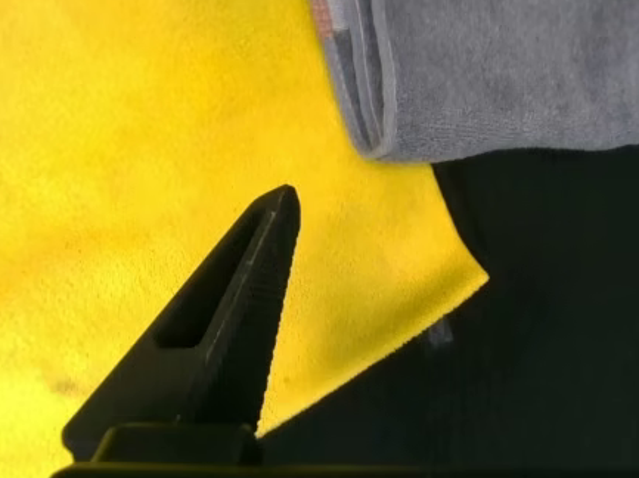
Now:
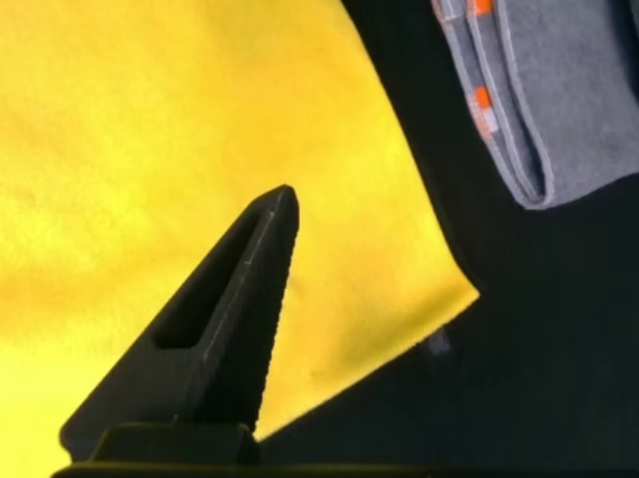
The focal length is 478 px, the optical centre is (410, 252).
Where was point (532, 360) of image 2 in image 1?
[547, 348]
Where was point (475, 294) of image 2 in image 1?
[484, 277]
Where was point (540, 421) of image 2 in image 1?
[555, 415]
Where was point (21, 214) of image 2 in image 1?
out of view
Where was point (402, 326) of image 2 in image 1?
[395, 317]
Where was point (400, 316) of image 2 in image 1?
[393, 305]
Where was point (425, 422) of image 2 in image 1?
[423, 424]
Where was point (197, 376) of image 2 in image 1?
on the gripper
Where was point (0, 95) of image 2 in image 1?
out of view
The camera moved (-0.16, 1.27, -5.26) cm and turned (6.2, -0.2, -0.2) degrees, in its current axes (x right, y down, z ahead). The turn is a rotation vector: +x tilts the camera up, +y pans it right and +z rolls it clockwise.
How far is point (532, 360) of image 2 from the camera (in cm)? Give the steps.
Same point in image 1: (547, 348)
Lens distortion: small
With the camera's turn undone = (547, 348) rotated by (-6.2, 0.2, 0.2) degrees = (552, 404)
Disparity in y = 404 − 360 = 44 px
Pixels from centre = 404 − 252 = 152 px
Depth = (focal length × move down − pixels from centre × move ahead) ÷ disparity = (478 × 1.27 − 152 × (-5.26)) ÷ 44 = (607.06 − (-799.52)) ÷ 44 = 1406.58 ÷ 44 = 32.0 cm
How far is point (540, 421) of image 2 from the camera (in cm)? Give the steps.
Same point in image 1: (555, 415)
Lens distortion: small
With the camera's turn undone = (555, 415) rotated by (-6.2, 0.2, 0.2) degrees = (563, 476)
Disparity in y = 476 − 421 = 55 px
Pixels from centre = 476 − 252 = 224 px
Depth = (focal length × move down − pixels from centre × move ahead) ÷ disparity = (478 × 1.27 − 224 × (-5.26)) ÷ 55 = (607.06 − (-1178.24)) ÷ 55 = 1785.3 ÷ 55 = 32.5 cm
